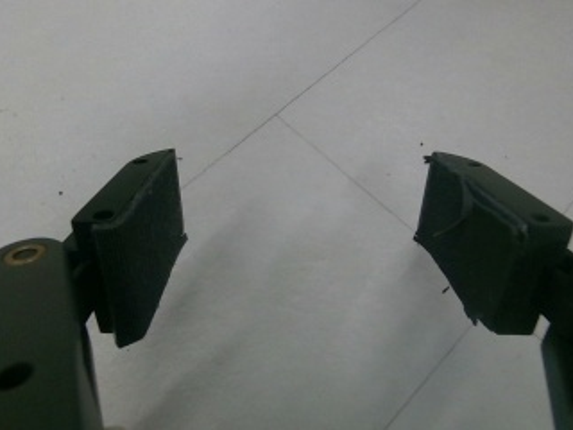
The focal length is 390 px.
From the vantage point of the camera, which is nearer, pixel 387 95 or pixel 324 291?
pixel 324 291

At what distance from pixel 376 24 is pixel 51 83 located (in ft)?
0.437

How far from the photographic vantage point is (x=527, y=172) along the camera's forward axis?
0.429 feet

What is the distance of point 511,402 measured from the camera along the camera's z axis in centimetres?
10.4

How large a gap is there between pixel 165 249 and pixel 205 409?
0.046 meters

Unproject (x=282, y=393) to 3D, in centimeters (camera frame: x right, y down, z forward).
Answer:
(-0.1, 4.8, 10.5)

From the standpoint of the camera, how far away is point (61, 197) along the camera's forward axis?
5.08 inches

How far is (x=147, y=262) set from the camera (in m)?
0.082

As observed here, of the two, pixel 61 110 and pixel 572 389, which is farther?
pixel 61 110

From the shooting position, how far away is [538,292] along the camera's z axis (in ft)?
0.239

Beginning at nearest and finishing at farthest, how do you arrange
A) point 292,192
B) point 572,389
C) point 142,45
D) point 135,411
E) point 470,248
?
point 572,389
point 470,248
point 135,411
point 292,192
point 142,45

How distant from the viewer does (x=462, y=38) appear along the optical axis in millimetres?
154

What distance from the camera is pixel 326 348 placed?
109mm

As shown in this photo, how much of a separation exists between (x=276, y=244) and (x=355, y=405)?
0.050 m

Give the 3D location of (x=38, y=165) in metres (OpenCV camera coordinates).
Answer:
(-0.088, -0.018, 0.134)

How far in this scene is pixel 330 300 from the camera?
11.5 centimetres

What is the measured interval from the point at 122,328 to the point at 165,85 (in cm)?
10.2

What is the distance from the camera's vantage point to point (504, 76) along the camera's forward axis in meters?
0.147

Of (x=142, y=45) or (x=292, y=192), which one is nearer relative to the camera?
(x=292, y=192)

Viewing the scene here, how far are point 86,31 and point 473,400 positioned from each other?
19.4cm

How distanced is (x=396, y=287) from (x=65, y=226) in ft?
0.352

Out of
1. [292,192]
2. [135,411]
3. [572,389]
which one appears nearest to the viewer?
[572,389]

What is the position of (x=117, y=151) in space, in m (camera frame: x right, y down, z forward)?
(-0.061, -0.023, 0.136)
